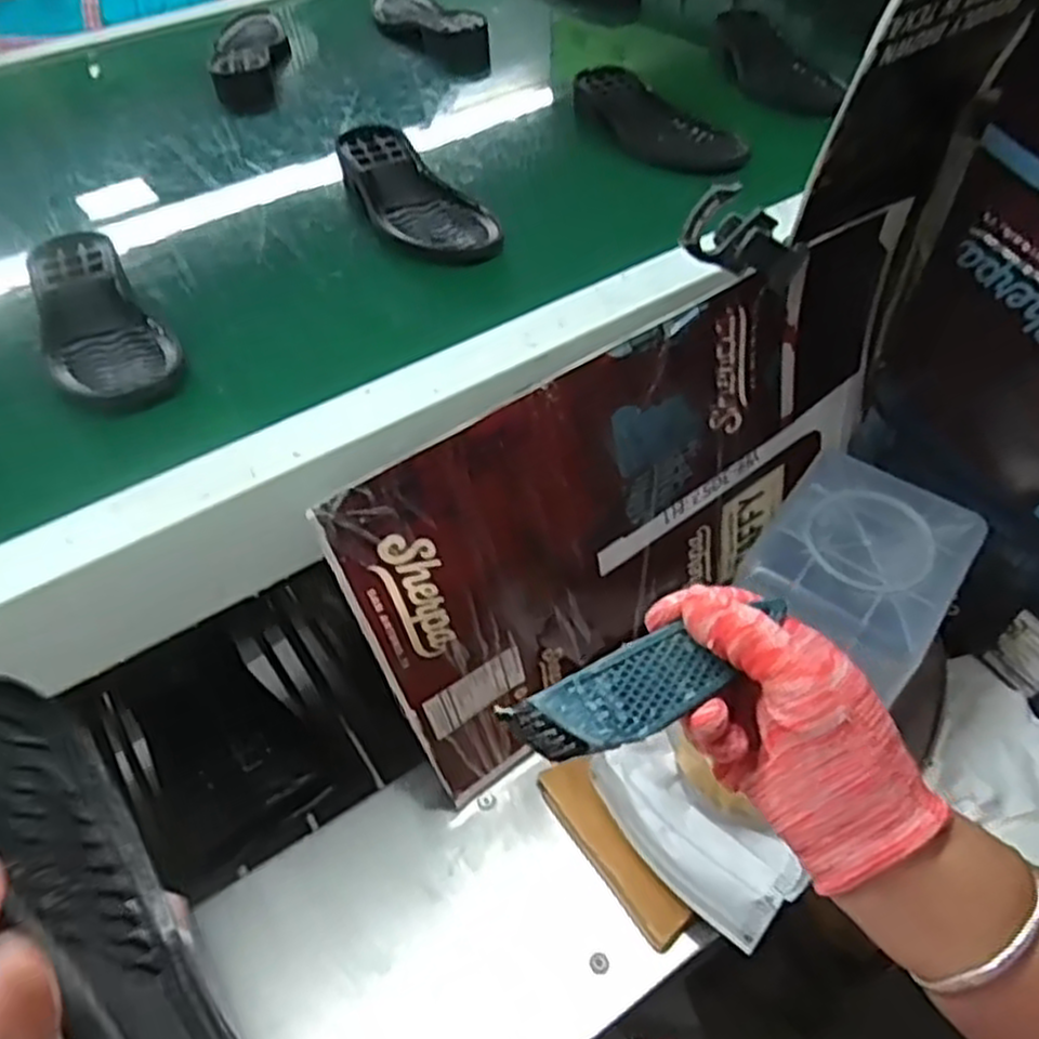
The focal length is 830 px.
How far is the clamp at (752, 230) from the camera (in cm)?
52.6
